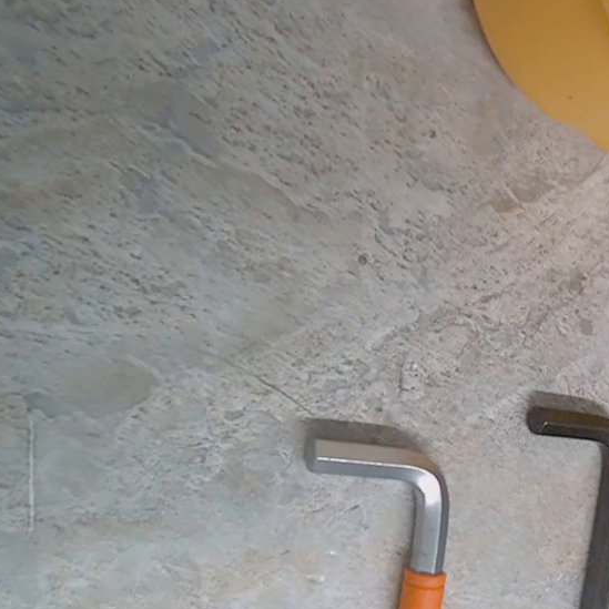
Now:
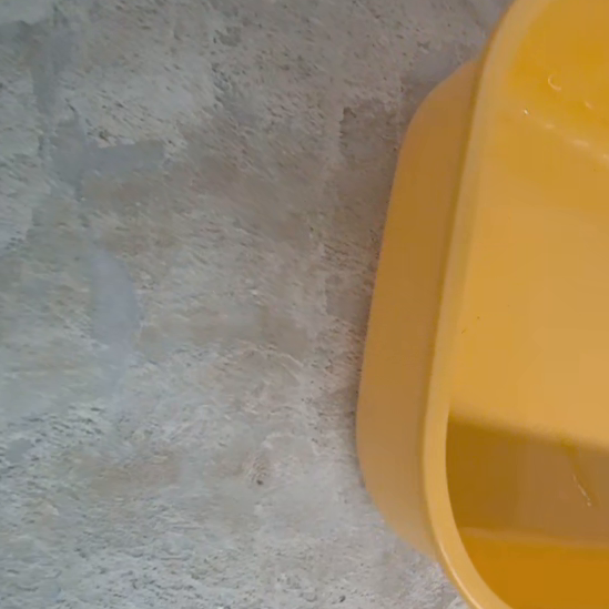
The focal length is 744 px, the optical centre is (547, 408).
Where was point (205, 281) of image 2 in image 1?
out of view
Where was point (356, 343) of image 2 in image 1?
out of view
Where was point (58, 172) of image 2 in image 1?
out of view
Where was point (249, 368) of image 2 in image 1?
out of view
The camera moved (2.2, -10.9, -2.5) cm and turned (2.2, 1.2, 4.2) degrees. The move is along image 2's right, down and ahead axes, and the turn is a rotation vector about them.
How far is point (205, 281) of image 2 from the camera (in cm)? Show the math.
In image 1: out of view, so can't triangulate
Depth by eye ≈ 19.0 cm
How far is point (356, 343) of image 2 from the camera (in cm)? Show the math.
In image 1: out of view, so can't triangulate
Depth by eye ≈ 21.7 cm
